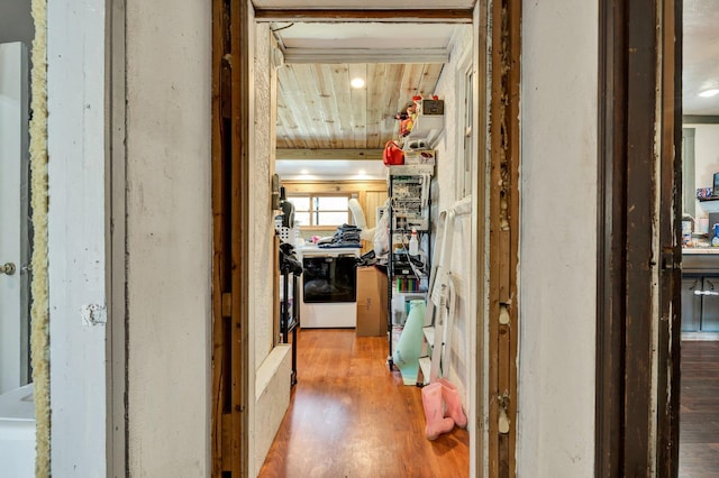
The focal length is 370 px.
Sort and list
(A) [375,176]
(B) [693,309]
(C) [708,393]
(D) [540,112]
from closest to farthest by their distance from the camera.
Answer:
(D) [540,112]
(C) [708,393]
(B) [693,309]
(A) [375,176]

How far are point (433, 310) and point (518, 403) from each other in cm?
160

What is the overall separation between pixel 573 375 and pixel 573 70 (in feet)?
2.52

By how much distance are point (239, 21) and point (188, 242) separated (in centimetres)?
79

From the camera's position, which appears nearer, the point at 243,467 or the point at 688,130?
the point at 243,467

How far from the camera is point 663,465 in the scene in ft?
2.62

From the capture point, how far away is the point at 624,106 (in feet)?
2.56

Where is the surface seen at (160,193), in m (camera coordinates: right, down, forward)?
(-0.48, -0.11, 0.89)

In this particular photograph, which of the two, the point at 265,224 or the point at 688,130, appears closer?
the point at 265,224

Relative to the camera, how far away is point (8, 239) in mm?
1379

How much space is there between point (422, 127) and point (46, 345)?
2.86m

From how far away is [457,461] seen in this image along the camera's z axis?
71.6 inches

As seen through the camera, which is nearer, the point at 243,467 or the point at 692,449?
the point at 243,467

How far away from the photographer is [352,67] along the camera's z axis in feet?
9.89

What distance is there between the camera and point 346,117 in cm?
424

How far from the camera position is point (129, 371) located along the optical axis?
744mm

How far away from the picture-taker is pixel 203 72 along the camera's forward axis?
1.19 m

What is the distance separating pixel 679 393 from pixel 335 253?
3.86 metres

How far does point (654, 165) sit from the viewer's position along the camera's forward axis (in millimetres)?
778

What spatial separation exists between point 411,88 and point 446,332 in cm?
225

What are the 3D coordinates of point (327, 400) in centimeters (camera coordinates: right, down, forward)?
(-22, 109, 253)

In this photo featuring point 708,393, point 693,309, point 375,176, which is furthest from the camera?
point 375,176

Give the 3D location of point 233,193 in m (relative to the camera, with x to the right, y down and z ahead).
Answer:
(-0.44, -0.16, 1.29)
